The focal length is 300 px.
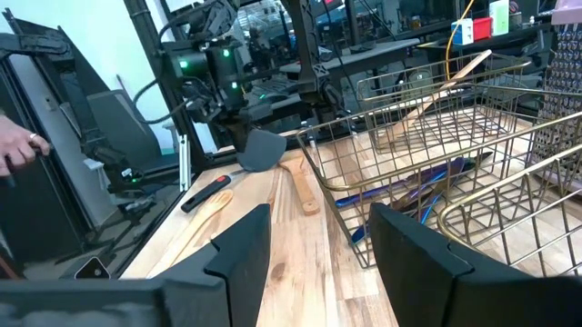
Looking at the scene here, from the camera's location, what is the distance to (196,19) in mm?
506

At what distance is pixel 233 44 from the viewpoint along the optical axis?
53.8 cm

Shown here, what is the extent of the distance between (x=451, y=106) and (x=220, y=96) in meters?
0.559

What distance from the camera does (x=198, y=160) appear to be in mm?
794

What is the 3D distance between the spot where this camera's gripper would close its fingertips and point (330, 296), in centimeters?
22.8

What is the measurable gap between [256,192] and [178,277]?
21.04 inches

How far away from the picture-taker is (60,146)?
2.528m

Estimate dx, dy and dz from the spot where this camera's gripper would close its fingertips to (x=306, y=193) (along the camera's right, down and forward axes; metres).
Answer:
(0.008, 0.033, 0.404)

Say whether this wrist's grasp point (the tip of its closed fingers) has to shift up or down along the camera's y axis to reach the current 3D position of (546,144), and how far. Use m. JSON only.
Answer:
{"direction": "up", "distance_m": 0.043}

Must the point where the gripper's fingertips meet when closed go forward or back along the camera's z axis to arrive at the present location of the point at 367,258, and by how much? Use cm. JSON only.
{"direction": "forward", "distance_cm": 22.4}

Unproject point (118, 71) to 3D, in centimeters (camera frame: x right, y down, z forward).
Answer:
(-190.1, -99.6, 310.7)

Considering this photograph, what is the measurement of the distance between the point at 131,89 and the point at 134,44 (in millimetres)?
483

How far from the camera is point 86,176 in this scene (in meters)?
2.700

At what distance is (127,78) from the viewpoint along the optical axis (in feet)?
10.353

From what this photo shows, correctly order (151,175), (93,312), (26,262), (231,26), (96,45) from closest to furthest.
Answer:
(93,312), (231,26), (151,175), (26,262), (96,45)

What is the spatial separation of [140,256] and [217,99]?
0.295 metres

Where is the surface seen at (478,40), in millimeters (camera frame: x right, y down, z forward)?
(1501, -1023, 2395)

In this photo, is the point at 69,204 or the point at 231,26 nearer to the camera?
the point at 231,26

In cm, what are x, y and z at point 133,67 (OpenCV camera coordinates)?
(-177.9, -105.5, 317.1)

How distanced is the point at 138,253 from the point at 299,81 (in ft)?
1.622

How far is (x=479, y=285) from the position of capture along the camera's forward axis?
51 millimetres

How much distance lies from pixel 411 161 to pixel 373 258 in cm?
25.1

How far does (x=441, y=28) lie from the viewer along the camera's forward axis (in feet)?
10.362

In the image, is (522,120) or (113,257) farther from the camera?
(522,120)

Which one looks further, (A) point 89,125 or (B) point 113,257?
(A) point 89,125

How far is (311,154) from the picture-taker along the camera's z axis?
0.698m

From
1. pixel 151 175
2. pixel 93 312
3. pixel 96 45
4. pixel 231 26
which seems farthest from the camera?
pixel 96 45
